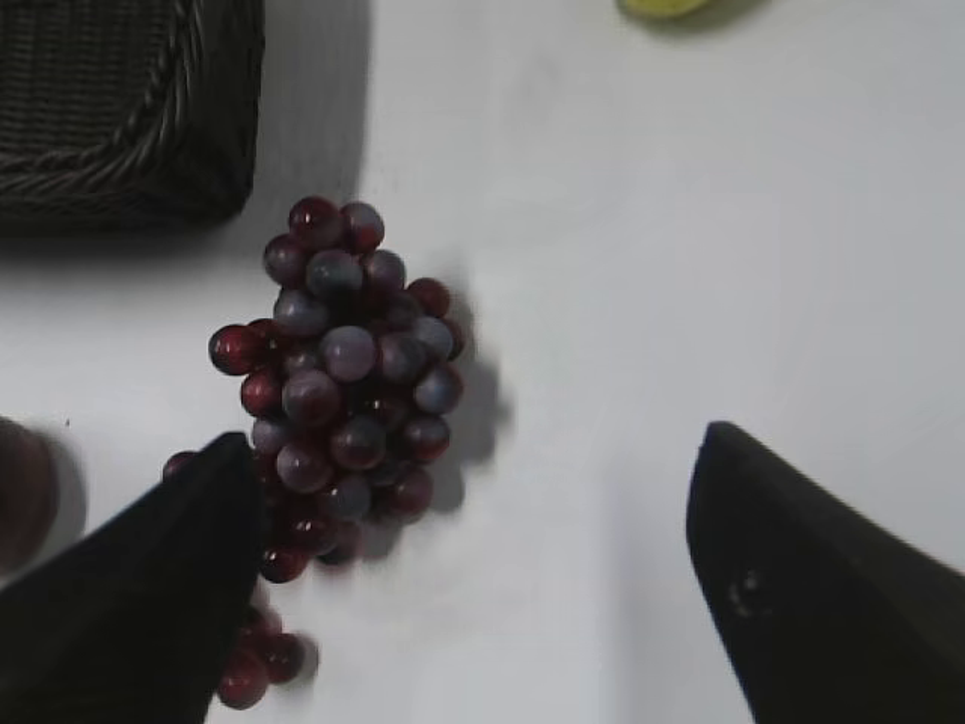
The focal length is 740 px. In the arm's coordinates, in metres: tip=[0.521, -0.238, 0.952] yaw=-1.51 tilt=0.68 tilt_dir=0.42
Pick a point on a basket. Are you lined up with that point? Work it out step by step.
Basket: at (142, 151)
Where the gripper would land, going straight down: (596, 487)
Gap right in the image ≈ -0.142 m
Gap up in the image ≈ 0.116 m
Image right, in the arm's axes = (cos(yaw), sin(yaw)) = (cos(-1.51), sin(-1.51)) = (0.061, -0.998)
Image up, in the arm's axes = (-sin(yaw), cos(yaw)) = (0.998, 0.061)
Move = gap right × image right + gap up × image up = -0.142 × (0.061, -0.998) + 0.116 × (0.998, 0.061) = (0.107, 0.149) m
Goal = tip + move = (0.521, -0.238) + (0.107, 0.149) = (0.628, -0.089) m
Distance to move = √(0.107² + 0.149²) = 0.183 m
Lined up (within 0.02 m)? 0.183 ≥ 0.02, so no
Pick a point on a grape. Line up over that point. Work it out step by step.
Grape: at (347, 346)
Where the gripper would land, going straight down: (596, 487)
Gap right in the image ≈ -0.071 m
Gap up in the image ≈ 0.046 m
Image right, in the arm's axes = (cos(yaw), sin(yaw)) = (cos(-1.51), sin(-1.51)) = (0.061, -0.998)
Image up, in the arm's axes = (-sin(yaw), cos(yaw)) = (0.998, 0.061)
Move = gap right × image right + gap up × image up = -0.071 × (0.061, -0.998) + 0.046 × (0.998, 0.061) = (0.042, 0.074) m
Goal = tip + move = (0.521, -0.238) + (0.042, 0.074) = (0.563, -0.164) m
Distance to move = √(0.042² + 0.074²) = 0.085 m
Lined up already (within 0.02 m)? 0.085 ≥ 0.02, so no
